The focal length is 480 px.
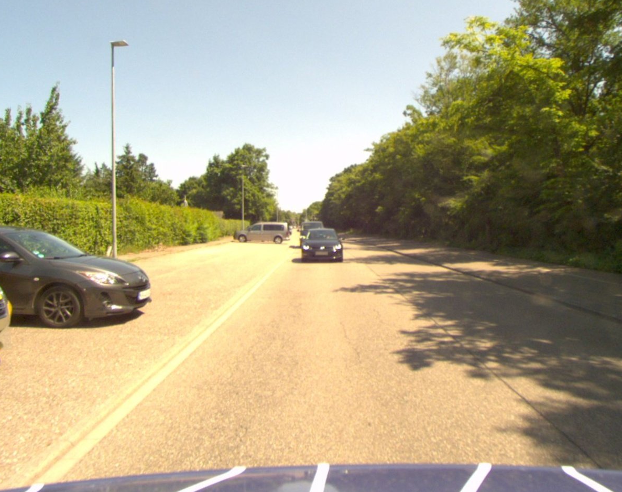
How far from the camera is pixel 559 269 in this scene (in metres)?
17.3

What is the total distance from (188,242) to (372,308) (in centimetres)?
2334

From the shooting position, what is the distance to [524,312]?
33.1 ft

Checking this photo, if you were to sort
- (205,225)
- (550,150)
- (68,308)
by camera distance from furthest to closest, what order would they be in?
(205,225) → (550,150) → (68,308)

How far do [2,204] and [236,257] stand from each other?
1136 cm

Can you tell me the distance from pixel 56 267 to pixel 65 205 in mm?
10379

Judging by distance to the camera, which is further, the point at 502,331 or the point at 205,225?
the point at 205,225

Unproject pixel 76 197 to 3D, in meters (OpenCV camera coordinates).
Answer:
(-9.30, -1.95, 19.19)

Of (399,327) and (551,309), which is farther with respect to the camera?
(551,309)

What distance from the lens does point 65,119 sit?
63.2 ft

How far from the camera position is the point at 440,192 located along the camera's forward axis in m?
35.7

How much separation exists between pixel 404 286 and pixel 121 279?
9.17 m

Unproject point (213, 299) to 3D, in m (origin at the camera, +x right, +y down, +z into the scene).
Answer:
(-2.17, 1.19, 10.84)

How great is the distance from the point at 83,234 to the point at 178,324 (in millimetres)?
11432

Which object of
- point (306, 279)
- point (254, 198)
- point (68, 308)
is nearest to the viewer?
point (68, 308)

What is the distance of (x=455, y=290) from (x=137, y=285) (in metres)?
9.04

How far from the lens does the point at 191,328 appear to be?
7.99 metres

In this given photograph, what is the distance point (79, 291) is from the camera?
6.98 meters

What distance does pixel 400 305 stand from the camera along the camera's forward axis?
421 inches

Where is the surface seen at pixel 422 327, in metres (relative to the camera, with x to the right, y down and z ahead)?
(1.95, 1.41, 8.30)

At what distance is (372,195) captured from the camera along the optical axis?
65.4 metres

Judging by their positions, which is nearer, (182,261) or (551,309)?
(551,309)

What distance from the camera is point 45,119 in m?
18.9
